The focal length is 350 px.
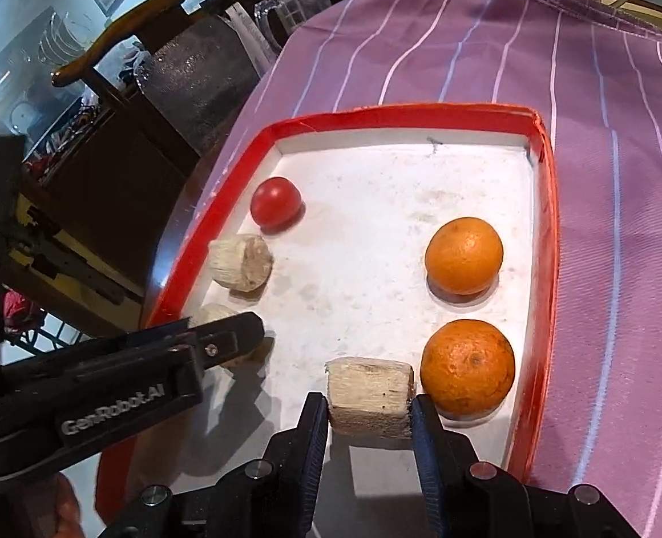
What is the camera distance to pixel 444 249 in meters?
0.14

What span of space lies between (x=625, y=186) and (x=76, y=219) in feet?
3.93

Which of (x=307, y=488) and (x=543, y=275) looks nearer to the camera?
(x=307, y=488)

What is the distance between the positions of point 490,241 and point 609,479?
0.11m

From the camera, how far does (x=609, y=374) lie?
10.4cm

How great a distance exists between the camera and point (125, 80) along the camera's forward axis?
0.86 m

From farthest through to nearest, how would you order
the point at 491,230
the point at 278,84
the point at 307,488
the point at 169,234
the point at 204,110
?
the point at 204,110
the point at 169,234
the point at 278,84
the point at 491,230
the point at 307,488

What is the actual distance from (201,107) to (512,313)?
63.8 centimetres

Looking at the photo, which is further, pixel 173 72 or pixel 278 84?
pixel 173 72

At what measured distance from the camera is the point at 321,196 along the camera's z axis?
0.23m

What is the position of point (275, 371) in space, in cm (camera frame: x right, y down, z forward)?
(-2.8, 5.1, 16.9)

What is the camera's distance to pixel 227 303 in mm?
210

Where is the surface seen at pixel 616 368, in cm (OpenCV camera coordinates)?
(11.6, 3.7, 10.4)

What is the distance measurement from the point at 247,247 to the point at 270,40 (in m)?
0.38

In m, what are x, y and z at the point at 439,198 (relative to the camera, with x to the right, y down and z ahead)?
(0.060, -0.040, 0.188)

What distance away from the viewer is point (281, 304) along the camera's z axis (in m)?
0.19

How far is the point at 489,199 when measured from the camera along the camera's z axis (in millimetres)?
175

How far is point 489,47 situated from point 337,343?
27.0 cm

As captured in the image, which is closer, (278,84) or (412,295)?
(412,295)

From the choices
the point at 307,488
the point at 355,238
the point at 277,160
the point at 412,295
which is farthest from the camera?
the point at 277,160

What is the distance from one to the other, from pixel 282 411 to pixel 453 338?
0.294ft

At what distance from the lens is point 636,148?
15.0cm

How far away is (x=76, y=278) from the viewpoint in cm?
93.8
